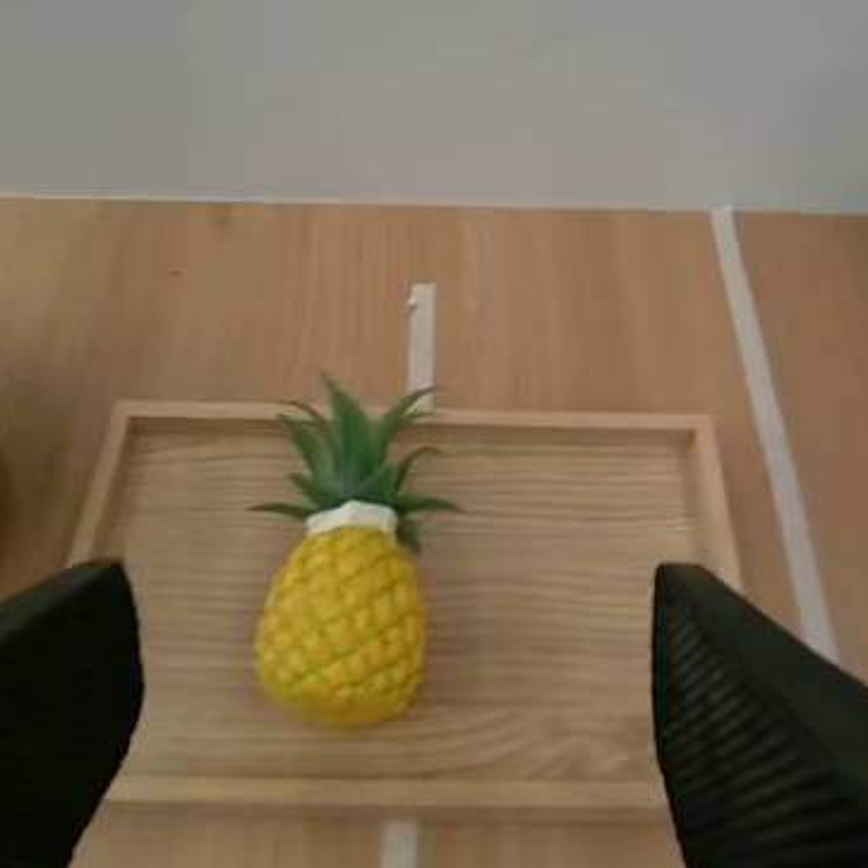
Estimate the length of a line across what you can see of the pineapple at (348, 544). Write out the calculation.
True size ~ 10.8 cm
Opposite edges: (313, 720), (373, 421)
Apparent size = sqrt((373 - 313)**2 + (720 - 421)**2) = 305 px
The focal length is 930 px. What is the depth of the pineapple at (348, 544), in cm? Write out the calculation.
Distance = focal length * true size / apparent size = 930 * 10.8 / 305 = 32.9 cm
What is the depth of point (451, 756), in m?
0.331
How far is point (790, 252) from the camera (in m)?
0.498
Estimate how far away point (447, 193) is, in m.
0.504
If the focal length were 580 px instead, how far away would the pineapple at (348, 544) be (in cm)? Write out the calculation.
Distance = focal length * true size / apparent size = 580 * 10.8 / 305 = 20.5 cm
